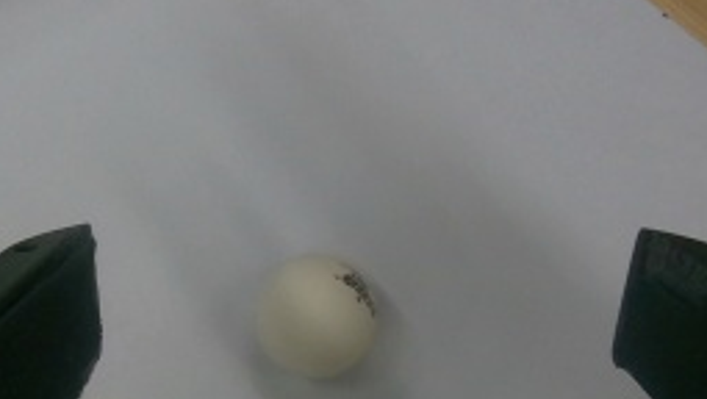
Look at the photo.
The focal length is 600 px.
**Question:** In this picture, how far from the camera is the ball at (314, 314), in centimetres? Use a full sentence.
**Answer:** The range from the camera to the ball at (314, 314) is 18.2 cm.

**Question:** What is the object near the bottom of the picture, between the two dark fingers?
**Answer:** It is a cream-white ball that looks like a ping-pong ball, with some dark printing on it.

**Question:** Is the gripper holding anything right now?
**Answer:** No, nothing is in its grip.

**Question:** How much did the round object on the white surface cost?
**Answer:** Can't tell from the photo.

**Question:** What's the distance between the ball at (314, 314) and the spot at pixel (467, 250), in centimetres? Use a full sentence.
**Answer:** As the crow flies, the ball at (314, 314) to the spot at pixel (467, 250) is 8.1 cm.

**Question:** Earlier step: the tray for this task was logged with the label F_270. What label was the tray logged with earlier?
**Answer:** The tray was logged with the label F_270.

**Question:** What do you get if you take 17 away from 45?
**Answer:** Taking 17 away from 45 leaves 28.

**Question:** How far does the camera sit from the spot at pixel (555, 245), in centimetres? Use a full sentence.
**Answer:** The range from the camera to the spot at pixel (555, 245) is 24.5 cm.

